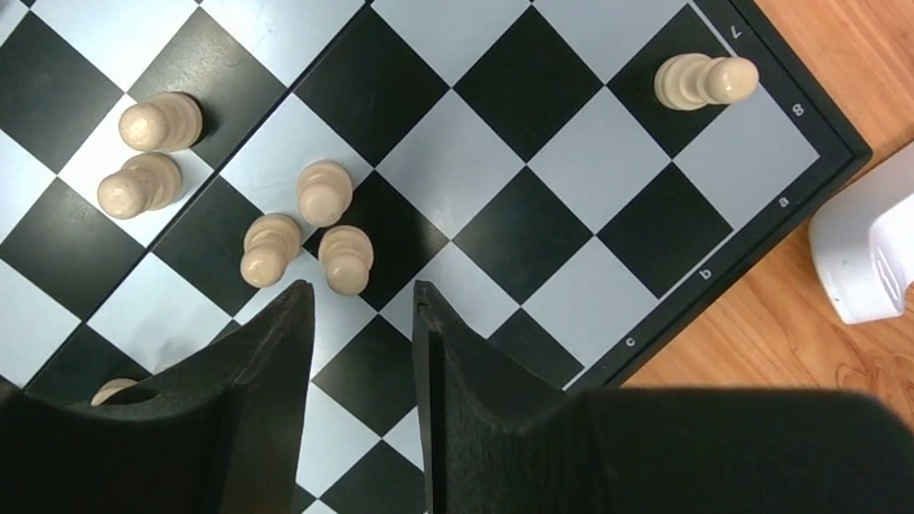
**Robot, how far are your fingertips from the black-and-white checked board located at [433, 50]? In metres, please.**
0.071 m.

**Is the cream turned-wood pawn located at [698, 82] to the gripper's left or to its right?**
Right.

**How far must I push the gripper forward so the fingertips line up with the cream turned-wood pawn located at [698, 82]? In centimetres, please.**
4.0 cm.

